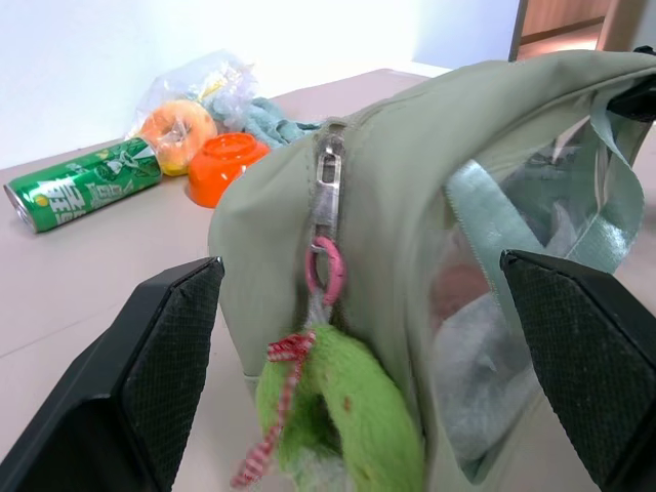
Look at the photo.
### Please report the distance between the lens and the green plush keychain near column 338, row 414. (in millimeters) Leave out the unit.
111

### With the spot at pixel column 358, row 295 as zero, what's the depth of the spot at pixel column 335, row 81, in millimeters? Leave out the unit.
686

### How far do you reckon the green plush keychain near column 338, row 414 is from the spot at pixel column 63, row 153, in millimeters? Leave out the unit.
614

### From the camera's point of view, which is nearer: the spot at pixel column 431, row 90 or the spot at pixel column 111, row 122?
spot at pixel column 431, row 90

